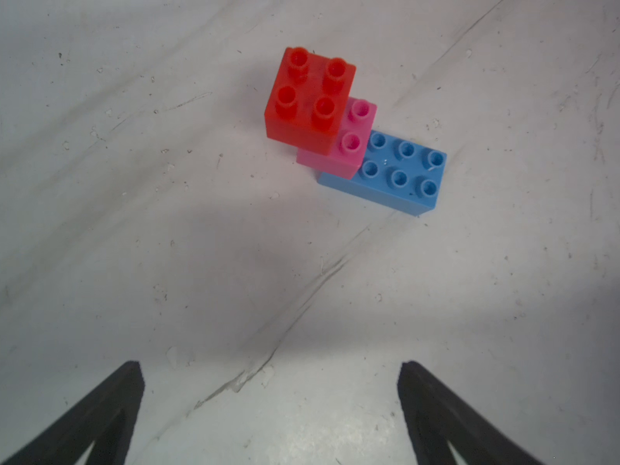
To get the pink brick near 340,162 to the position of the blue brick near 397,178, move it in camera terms 3.6 centimetres right, 0.4 centimetres down and 1.8 centimetres forward.
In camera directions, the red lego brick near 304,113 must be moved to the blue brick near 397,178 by 5.5 centimetres right, 1.9 centimetres down and 3.4 centimetres forward.
